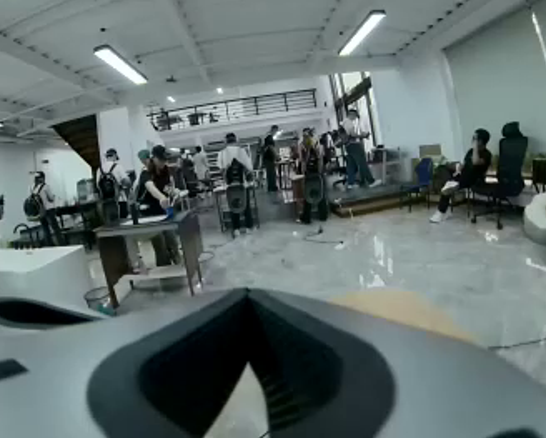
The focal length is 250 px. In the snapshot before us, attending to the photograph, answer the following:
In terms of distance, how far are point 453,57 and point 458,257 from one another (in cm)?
320.2

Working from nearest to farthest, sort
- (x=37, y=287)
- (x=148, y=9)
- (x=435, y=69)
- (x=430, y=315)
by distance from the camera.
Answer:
(x=430, y=315) < (x=37, y=287) < (x=148, y=9) < (x=435, y=69)

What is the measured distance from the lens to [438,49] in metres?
3.130

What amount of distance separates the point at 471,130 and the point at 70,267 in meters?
5.305

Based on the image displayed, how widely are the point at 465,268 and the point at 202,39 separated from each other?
372.8 centimetres

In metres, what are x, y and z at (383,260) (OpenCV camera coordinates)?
(1.064, 0.421, 2.382)

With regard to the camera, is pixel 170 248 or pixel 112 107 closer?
pixel 170 248

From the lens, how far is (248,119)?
4623mm

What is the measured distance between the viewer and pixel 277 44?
10.101 ft

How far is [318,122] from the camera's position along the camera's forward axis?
482.7 cm

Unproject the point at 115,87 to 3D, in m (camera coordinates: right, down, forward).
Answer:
(-2.628, -2.119, 3.344)

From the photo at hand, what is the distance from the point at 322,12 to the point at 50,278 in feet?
12.908

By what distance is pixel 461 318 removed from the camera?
138.6 centimetres

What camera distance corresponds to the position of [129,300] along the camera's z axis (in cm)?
215.8

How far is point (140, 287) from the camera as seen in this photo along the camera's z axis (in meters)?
2.413

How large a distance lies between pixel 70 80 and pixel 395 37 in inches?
197.22

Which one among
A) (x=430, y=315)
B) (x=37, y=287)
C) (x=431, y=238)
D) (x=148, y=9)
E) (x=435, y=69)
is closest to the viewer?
(x=430, y=315)

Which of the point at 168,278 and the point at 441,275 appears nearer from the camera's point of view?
the point at 441,275

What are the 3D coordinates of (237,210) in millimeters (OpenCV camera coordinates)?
(-540, -119, 3783)

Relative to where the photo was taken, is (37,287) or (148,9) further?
(148,9)

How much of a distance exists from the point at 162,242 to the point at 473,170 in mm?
3862

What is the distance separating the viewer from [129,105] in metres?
3.704

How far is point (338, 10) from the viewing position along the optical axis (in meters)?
2.283
